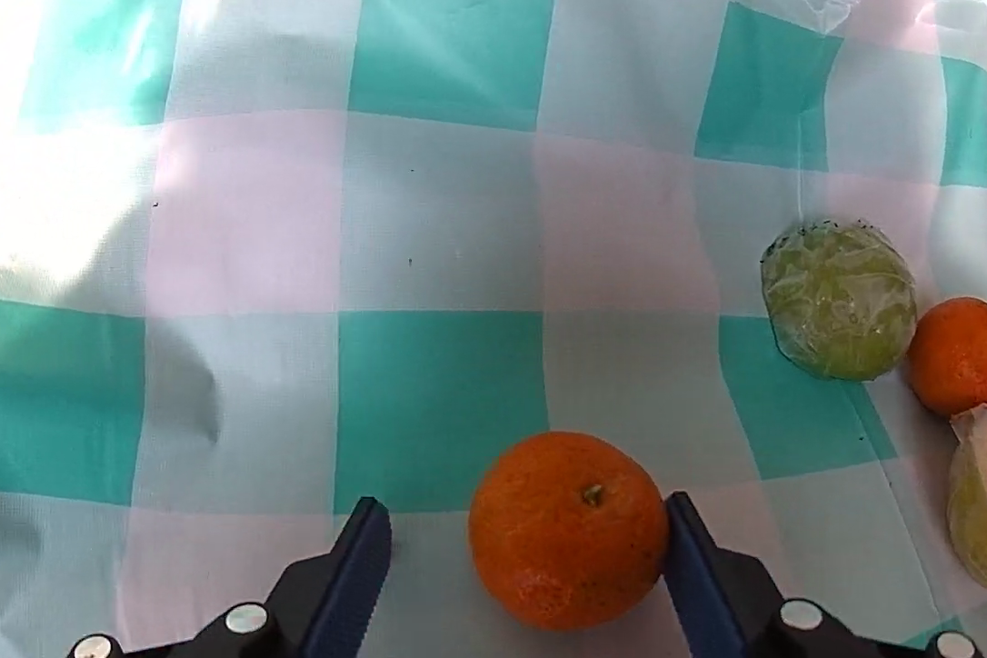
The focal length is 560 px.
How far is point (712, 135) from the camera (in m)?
0.169
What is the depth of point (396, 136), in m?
0.143
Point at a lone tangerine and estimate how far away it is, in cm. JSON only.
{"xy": [569, 530], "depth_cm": 9.9}
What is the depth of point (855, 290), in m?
0.149
